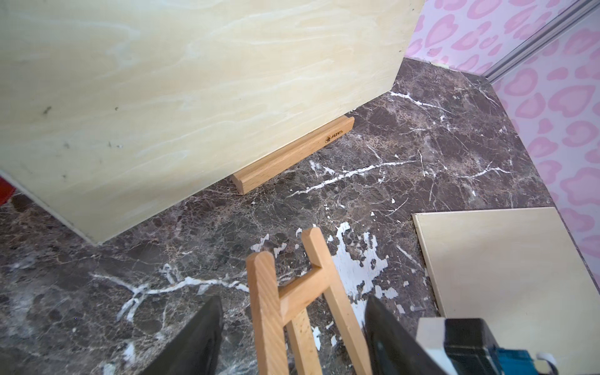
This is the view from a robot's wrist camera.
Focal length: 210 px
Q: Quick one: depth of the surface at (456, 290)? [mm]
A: 327
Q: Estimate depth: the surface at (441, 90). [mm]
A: 532
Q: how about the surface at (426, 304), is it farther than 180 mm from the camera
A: yep
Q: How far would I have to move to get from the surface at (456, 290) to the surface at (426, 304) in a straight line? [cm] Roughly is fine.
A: 6
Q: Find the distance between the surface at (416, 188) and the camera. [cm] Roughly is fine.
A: 38
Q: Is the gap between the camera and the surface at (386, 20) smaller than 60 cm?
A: yep
